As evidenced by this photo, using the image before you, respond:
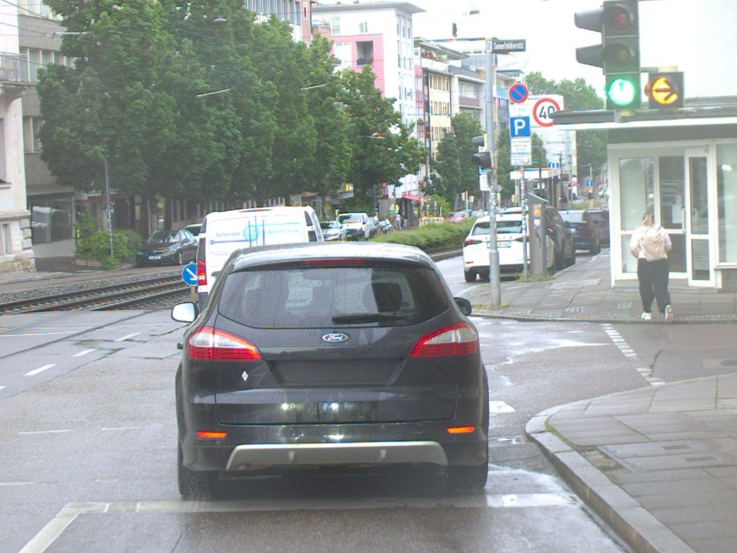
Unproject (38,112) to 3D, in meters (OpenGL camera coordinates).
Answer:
(-11.93, 5.89, -74.04)

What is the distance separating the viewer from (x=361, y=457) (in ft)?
35.4

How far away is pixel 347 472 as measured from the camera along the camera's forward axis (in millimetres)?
10887

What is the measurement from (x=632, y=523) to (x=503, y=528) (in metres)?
0.71

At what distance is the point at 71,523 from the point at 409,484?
73.6 inches

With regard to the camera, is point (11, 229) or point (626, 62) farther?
point (11, 229)

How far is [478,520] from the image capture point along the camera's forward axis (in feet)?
36.1

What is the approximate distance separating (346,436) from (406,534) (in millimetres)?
607

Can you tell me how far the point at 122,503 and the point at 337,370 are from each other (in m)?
1.89

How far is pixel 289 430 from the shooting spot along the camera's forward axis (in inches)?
425

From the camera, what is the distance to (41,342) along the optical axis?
30993 millimetres

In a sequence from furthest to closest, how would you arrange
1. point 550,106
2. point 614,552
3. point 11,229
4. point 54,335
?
point 11,229
point 550,106
point 54,335
point 614,552

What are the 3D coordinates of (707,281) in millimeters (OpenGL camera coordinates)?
(5280, -76, -32094)

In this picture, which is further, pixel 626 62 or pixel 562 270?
pixel 562 270

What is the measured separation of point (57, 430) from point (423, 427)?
6897 mm

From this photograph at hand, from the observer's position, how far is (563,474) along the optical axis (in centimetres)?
1277

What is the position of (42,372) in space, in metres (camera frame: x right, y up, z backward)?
(-3.95, -1.16, -24.85)

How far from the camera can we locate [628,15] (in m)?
32.9

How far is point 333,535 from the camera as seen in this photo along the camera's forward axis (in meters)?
10.5

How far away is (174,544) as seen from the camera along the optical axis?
10330 millimetres

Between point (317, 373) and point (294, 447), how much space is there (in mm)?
409

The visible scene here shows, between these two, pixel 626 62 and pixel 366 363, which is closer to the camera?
pixel 366 363

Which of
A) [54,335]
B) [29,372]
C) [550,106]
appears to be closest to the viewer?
[29,372]
